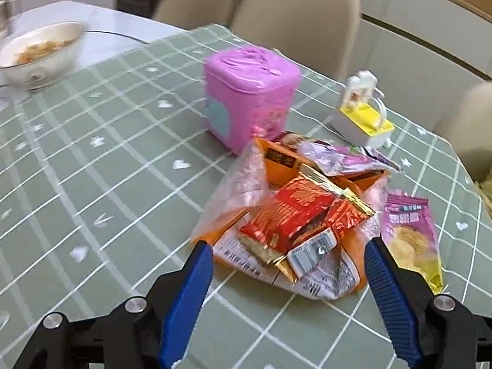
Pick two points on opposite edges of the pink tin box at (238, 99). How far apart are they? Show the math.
Real size ≈ 8.8 cm
Edges: (206, 101), (293, 97)
Size in the image = sqrt((293 - 206)^2 + (101 - 97)^2) = 87 px
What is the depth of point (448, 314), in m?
0.067
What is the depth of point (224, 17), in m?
1.028
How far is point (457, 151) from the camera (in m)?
0.434
